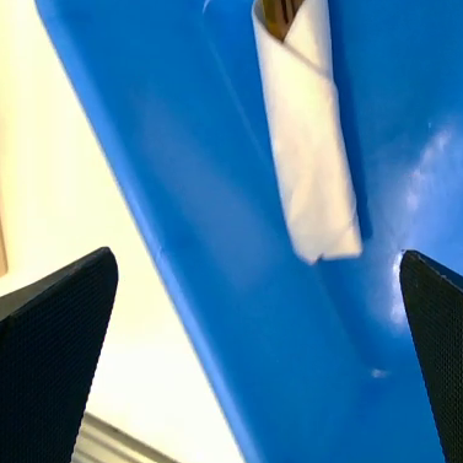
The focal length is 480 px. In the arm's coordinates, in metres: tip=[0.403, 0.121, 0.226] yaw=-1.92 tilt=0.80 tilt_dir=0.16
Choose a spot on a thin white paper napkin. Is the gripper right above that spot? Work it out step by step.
Thin white paper napkin: at (296, 70)
Going straight down, the gripper lands at: (396, 170)
Gap right in the picture ≈ -0.060 m
Gap up in the picture ≈ 0.066 m
Picture right, in the arm's axes = (cos(yaw), sin(yaw)) = (cos(-1.92), sin(-1.92)) = (-0.342, -0.940)
Picture up, in the arm's axes = (-sin(yaw), cos(yaw)) = (0.940, -0.342)
Move = gap right * picture right + gap up * picture up = -0.060 * (-0.342, -0.940) + 0.066 * (0.940, -0.342) = (0.083, 0.034) m
Goal = tip + move = (0.403, 0.121) + (0.083, 0.034) = (0.486, 0.155) m
Distance to move = sqrt(0.083^2 + 0.034^2) = 0.090 m
Lined up (within 0.02 m)? 0.090 >= 0.02, so no
